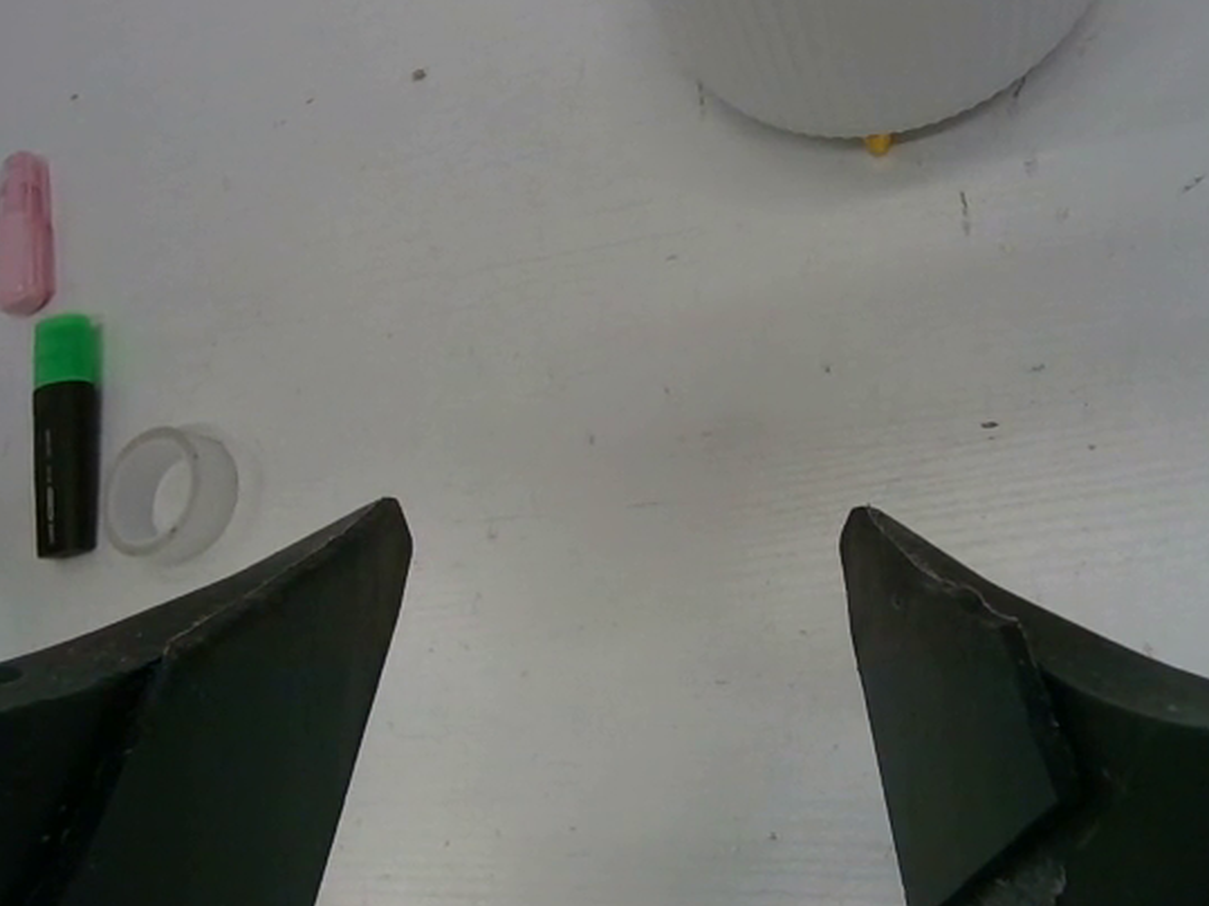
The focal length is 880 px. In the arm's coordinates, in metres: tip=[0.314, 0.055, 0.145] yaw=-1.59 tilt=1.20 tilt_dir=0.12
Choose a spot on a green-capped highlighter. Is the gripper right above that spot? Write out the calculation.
Green-capped highlighter: at (68, 339)
Spot straight below the gripper: (784, 599)
Offset right in the image ≈ -0.306 m
Offset up in the image ≈ 0.116 m
Image right, in the arm's axes = (cos(yaw), sin(yaw)) = (cos(-1.59), sin(-1.59)) = (-0.019, -1.000)
Image up, in the arm's axes = (-sin(yaw), cos(yaw)) = (1.000, -0.019)
Move = offset right · image right + offset up · image up = -0.306 · (-0.019, -1.000) + 0.116 · (1.000, -0.019) = (0.122, 0.304) m
Target = tip + move = (0.314, 0.055) + (0.122, 0.304) = (0.436, 0.359) m
Length of the move = √(0.122² + 0.304²) = 0.328 m
Lined up (within 0.02 m)? 0.328 ≥ 0.02, so no
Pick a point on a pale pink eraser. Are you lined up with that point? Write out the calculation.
Pale pink eraser: at (23, 254)
Spot straight below the gripper: (784, 599)
Offset right in the image ≈ -0.348 m
Offset up in the image ≈ 0.164 m
Image right, in the arm's axes = (cos(yaw), sin(yaw)) = (cos(-1.59), sin(-1.59)) = (-0.019, -1.000)
Image up, in the arm's axes = (-sin(yaw), cos(yaw)) = (1.000, -0.019)
Move = offset right · image right + offset up · image up = -0.348 · (-0.019, -1.000) + 0.164 · (1.000, -0.019) = (0.171, 0.345) m
Target = tip + move = (0.314, 0.055) + (0.171, 0.345) = (0.485, 0.400) m
Length of the move = √(0.171² + 0.345²) = 0.385 m
Lined up (within 0.02 m)? 0.385 ≥ 0.02, so no
